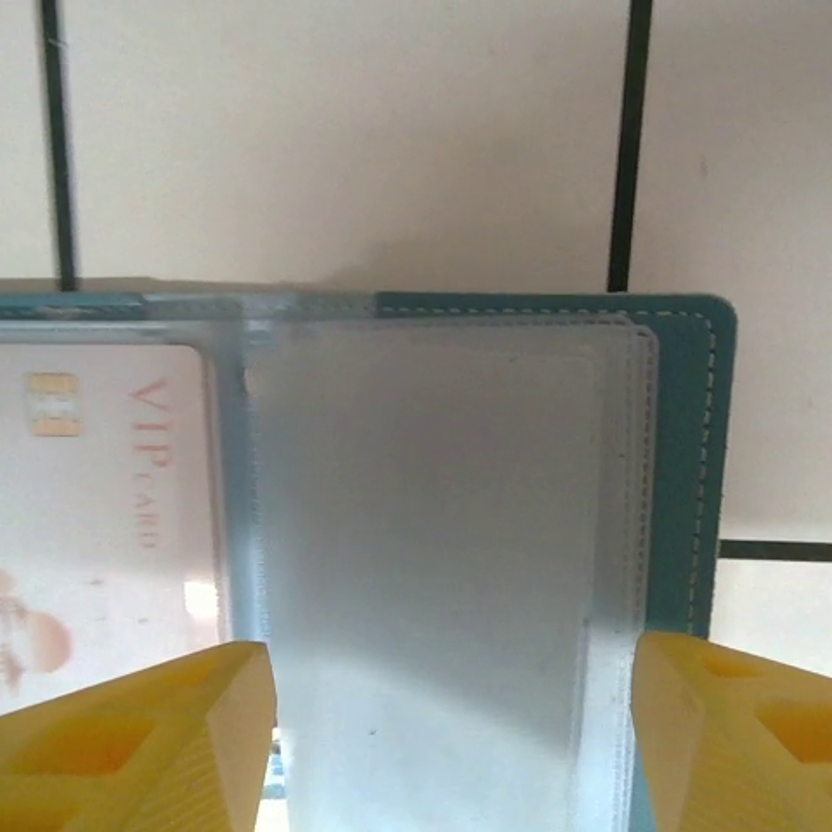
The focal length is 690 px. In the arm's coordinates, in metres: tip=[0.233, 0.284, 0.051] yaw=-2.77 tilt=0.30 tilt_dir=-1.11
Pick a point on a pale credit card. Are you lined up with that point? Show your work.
Pale credit card: pixel (61, 507)
Spot straight below the gripper: (452, 634)
Gap right in the picture ≈ -0.072 m
Gap up in the picture ≈ 0.016 m
Picture right, in the arm's axes = (cos(yaw), sin(yaw)) = (cos(-2.77), sin(-2.77)) = (-0.932, -0.363)
Picture up, in the arm's axes = (-sin(yaw), cos(yaw)) = (0.363, -0.932)
Move = gap right × picture right + gap up × picture up = -0.072 × (-0.932, -0.363) + 0.016 × (0.363, -0.932) = (0.073, 0.011) m
Target = tip + move = (0.233, 0.284) + (0.073, 0.011) = (0.306, 0.295) m
Length of the move = √(0.073² + 0.011²) = 0.074 m
Lined up (within 0.02 m)? 0.074 ≥ 0.02, so no
